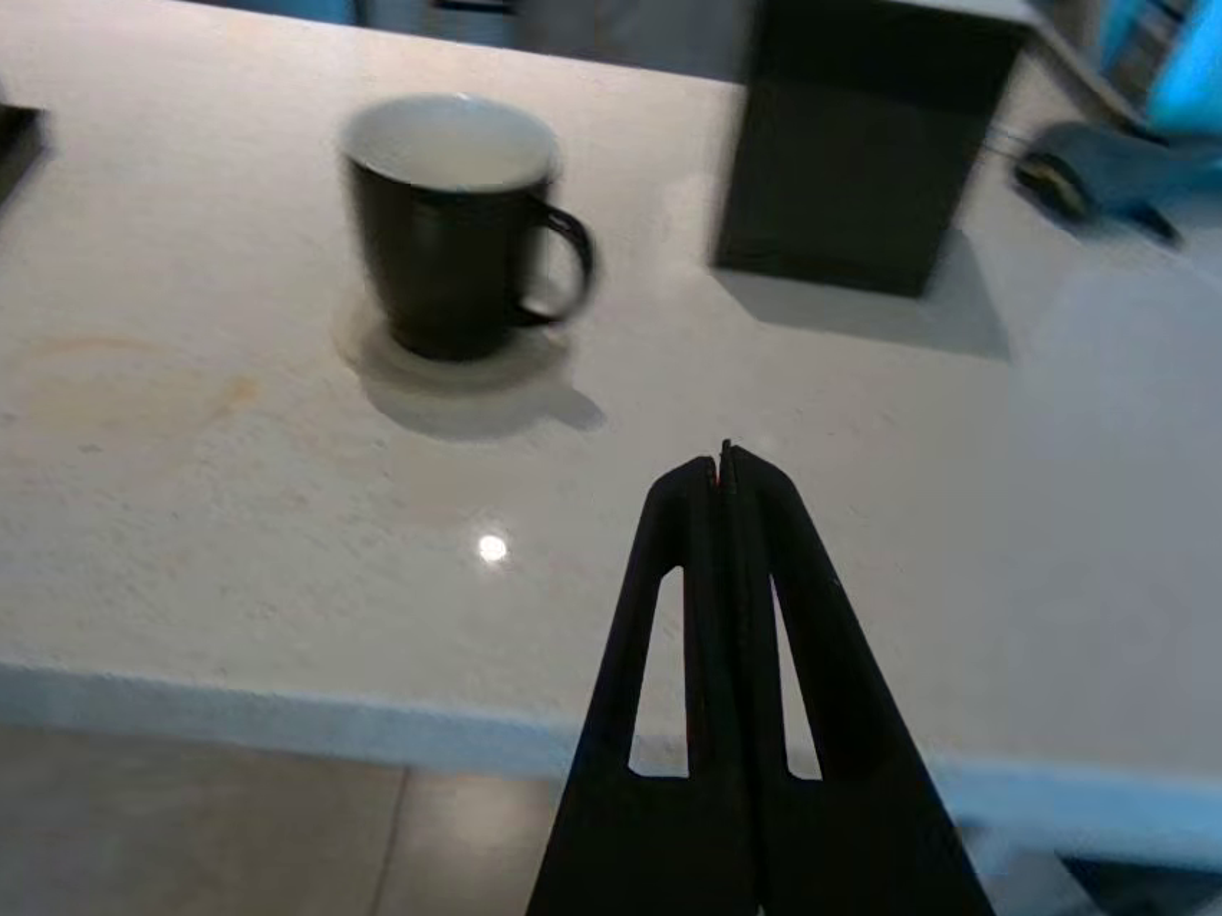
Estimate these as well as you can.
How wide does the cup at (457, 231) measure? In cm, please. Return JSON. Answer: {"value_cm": 8.0}
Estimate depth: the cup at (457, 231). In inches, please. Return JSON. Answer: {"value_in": 14.1}
